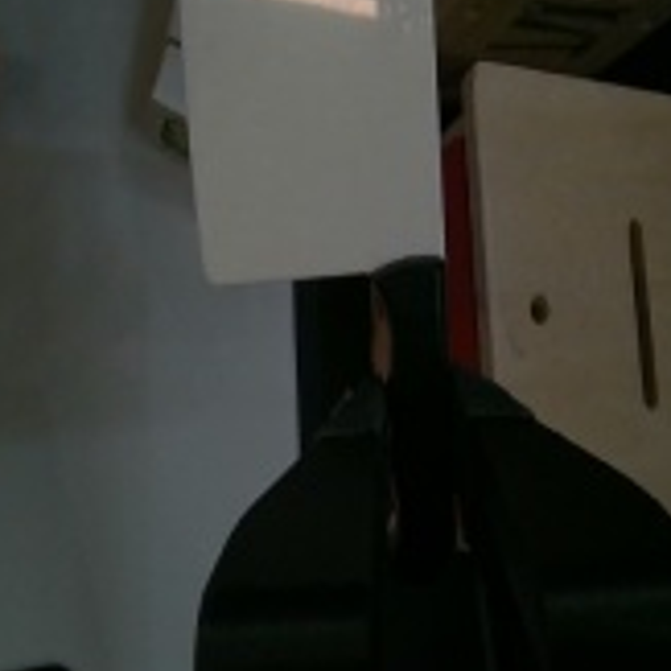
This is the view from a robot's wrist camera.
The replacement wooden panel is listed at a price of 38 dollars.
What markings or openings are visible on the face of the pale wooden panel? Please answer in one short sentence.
The panel has a small round hole and a long narrow slot.

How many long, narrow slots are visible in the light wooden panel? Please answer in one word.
One

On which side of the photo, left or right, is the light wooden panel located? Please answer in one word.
Right

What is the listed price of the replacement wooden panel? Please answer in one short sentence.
The replacement wooden panel is listed at 38 dollars.

I need to know which is nearer the camera, the spot at x=273, y=310 or the spot at x=6, y=421.
the spot at x=6, y=421

How far does the camera sit from the spot at x=578, y=34 in centimetres?
32.3 cm

